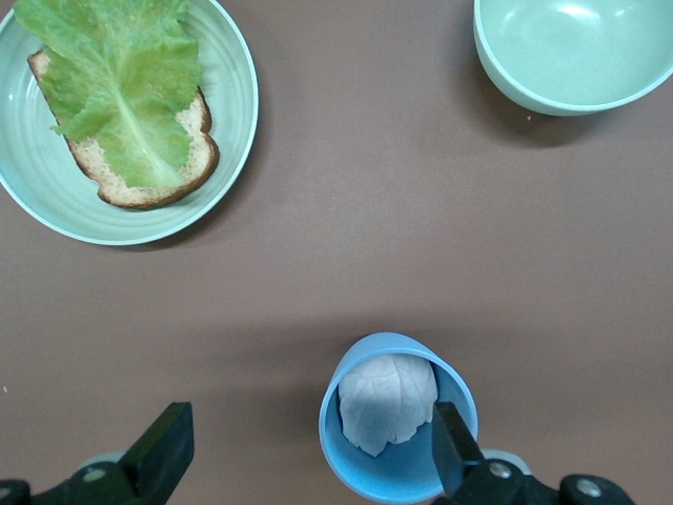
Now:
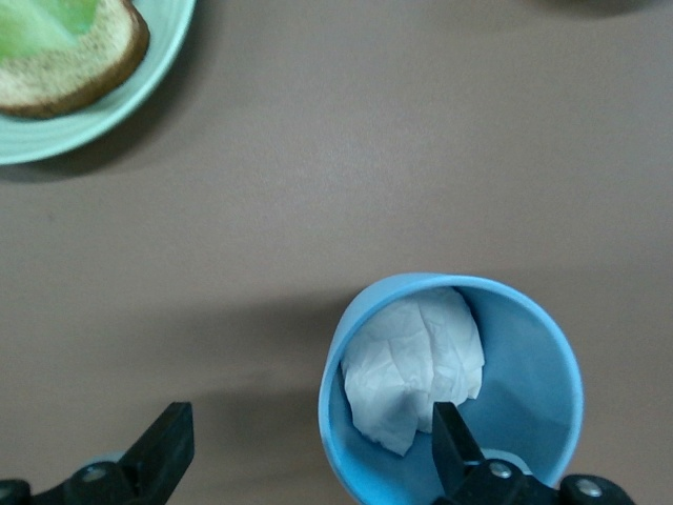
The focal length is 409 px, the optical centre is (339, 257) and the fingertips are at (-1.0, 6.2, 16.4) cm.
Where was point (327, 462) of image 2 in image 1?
[323, 455]
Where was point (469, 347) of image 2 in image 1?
[427, 386]
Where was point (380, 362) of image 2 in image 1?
[365, 393]
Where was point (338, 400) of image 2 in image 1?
[333, 416]
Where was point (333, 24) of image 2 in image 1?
[347, 147]
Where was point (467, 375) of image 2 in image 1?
[424, 405]
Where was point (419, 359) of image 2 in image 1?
[391, 392]
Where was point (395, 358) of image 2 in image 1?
[376, 391]
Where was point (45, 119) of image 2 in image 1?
[147, 210]
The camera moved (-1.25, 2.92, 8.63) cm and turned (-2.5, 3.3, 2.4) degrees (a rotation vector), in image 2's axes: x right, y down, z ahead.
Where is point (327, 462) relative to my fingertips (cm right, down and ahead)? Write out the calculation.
Match in image 1: (323, 455)
Lens distortion: small, but the shift is too small to rely on once the turn is undone
Estimated depth ≈ 22.3 cm
Right of the camera = (x − centre x) × depth / focal length = (327 − 339) × 22.3 / 409 = -0.7 cm
Down from the camera = (y − centre y) × depth / focal length = (462 − 257) × 22.3 / 409 = 11.2 cm
Offset = (right, down, depth) − fingertips = (-0.7, 11.2, 22.3) − (-1.0, 6.2, 16.4) = (0.3, 5.0, 5.9) cm
Between the fingers? no
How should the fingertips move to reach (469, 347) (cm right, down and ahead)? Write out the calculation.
Match in image 1: (427, 386)
Lens distortion: small
Corrected for the turn = (427, 386) rotated by (2.5, -3.3, -2.4) degrees = (407, 362)
Parallax in x = 407 − 469 = -62 px
Pixels from centre = 407 − 339 = 68 px
Depth = (focal length × move right − pixels from centre × move ahead) / parallax = (409 × (-1.25) − 68 × 8.63) / (-62) = (-511.25 − 586.84) / (-62) = -1098.09 / (-62) = 17.7 cm
Right of the camera = (x − centre x) × depth / focal length = (469 − 339) × 17.7 / 409 = 5.6 cm
Down from the camera = (y − centre y) × depth / focal length = (347 − 257) × 17.7 / 409 = 3.9 cm
Offset = (right, down, depth) − fingertips = (5.6, 3.9, 17.7) − (-1.0, 6.2, 16.4) = (6.6, -2.3, 1.3) cm
Between the fingers? no
